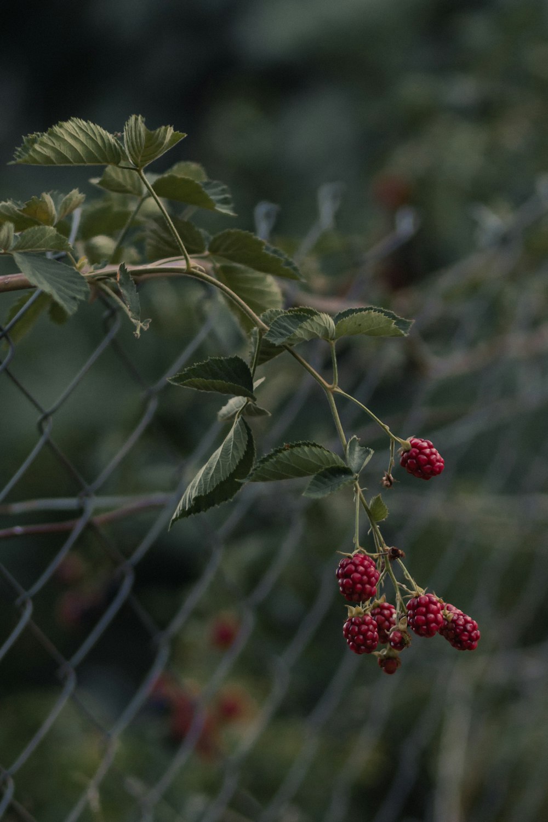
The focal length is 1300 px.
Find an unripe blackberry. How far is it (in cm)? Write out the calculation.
Location: (357, 578)
Edges: (355, 553), (358, 601)
Span in pixels = √((358 − 355)² + (601 − 553)²) = 48 px
Real span ≈ 1.7 cm
Distance = focal length × real span ÷ span in pixels = 1300 × 1.7 ÷ 48 = 46.0 cm
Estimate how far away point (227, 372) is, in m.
0.482
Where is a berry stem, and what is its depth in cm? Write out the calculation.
Location: (376, 419)
Edges: (335, 386), (409, 449)
Span in pixels = √((409 − 335)² + (449 − 386)²) = 97 px
Real span ≈ 3.5 cm
Distance = focal length × real span ÷ span in pixels = 1300 × 3.5 ÷ 97 = 46.9 cm
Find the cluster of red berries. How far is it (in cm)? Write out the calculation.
Location: (384, 616)
Edges: (338, 587), (477, 646)
Span in pixels = √((477 − 338)² + (646 − 587)²) = 151 px
Real span ≈ 5.4 cm
Distance = focal length × real span ÷ span in pixels = 1300 × 5.4 ÷ 151 = 46.5 cm
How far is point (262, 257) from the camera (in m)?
0.544
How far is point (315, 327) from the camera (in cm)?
47.8
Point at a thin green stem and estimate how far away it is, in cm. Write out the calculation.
Location: (166, 218)
Edges: (140, 169), (192, 266)
Span in pixels = √((192 − 140)² + (266 − 169)²) = 110 px
Real span ≈ 4.2 cm
Distance = focal length × real span ÷ span in pixels = 1300 × 4.2 ÷ 110 = 49.6 cm
